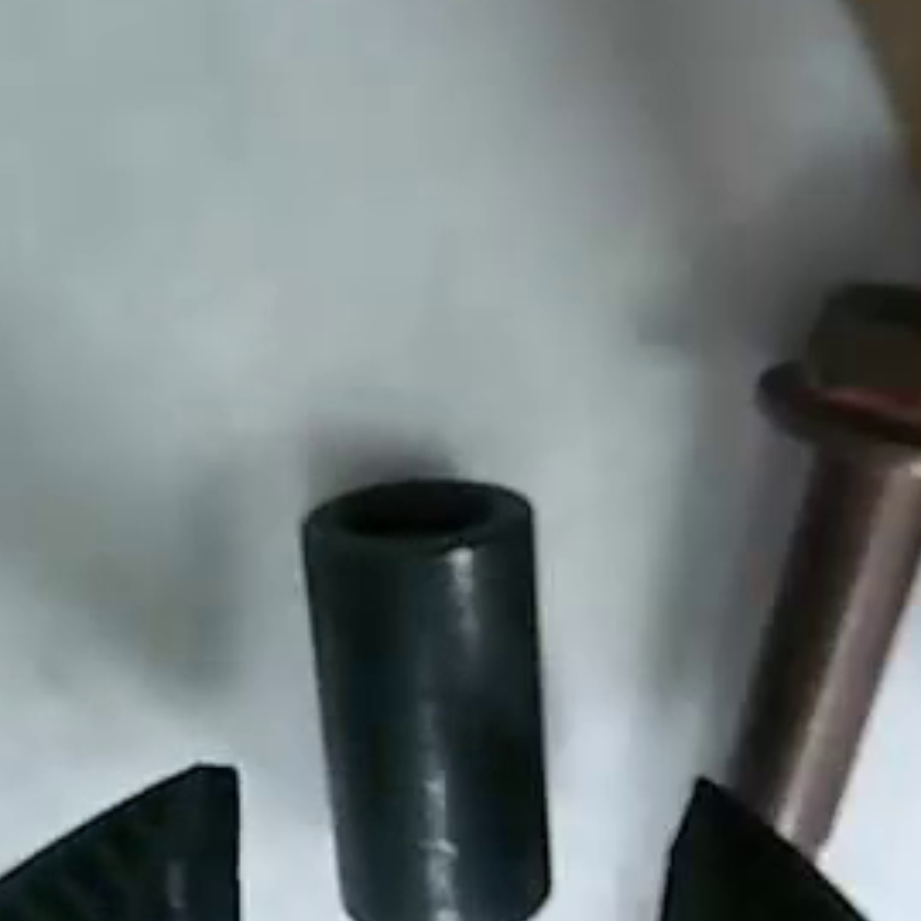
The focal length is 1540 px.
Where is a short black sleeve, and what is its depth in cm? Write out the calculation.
Pixel: (429, 703)
Endpoints: (324, 719), (543, 708)
Span in pixels = √((543 − 324)² + (719 − 708)²) = 219 px
Physical span ≈ 1.7 cm
Depth = focal length × physical span ÷ span in pixels = 1540 × 1.7 ÷ 219 = 12.0 cm
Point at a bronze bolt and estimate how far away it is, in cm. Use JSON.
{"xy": [854, 604], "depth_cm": 12.3}
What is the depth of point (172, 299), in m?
0.122
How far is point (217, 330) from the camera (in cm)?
12.3
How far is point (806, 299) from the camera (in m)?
0.124
